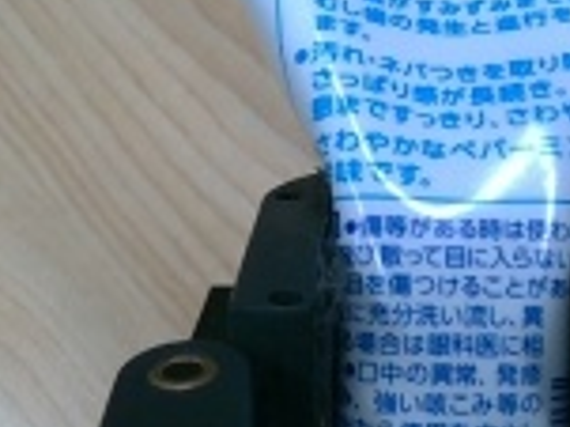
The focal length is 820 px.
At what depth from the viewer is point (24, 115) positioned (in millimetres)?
239

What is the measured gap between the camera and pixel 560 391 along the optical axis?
0.278 feet

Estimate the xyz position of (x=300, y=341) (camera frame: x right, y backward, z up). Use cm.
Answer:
(0.2, -7.6, -1.2)

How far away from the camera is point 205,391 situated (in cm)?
7.1

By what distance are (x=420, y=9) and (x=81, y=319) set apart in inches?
5.66

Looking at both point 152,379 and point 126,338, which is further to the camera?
point 126,338

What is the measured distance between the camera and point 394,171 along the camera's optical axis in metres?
0.088

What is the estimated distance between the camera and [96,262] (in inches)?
8.45

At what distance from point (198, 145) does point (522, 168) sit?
0.148m

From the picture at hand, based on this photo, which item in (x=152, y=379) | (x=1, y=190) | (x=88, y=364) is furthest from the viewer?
(x=1, y=190)

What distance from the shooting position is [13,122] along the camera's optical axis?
238 millimetres

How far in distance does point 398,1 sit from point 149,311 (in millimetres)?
134

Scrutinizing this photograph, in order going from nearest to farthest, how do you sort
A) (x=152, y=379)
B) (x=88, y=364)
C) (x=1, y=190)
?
(x=152, y=379), (x=88, y=364), (x=1, y=190)

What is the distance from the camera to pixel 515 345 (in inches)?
3.33

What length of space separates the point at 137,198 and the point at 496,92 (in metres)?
0.147

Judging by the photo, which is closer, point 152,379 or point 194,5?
point 152,379

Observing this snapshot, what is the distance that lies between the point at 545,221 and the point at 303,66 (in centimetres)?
3.2

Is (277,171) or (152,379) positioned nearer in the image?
(152,379)

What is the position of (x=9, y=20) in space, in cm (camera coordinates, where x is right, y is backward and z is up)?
(-8.2, -25.5, 5.8)

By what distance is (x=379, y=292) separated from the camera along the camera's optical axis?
0.088 meters

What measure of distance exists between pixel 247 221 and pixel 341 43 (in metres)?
0.125

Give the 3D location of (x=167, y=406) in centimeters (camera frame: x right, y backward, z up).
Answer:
(-1.0, -7.0, -1.6)

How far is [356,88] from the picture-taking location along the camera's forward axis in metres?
0.090
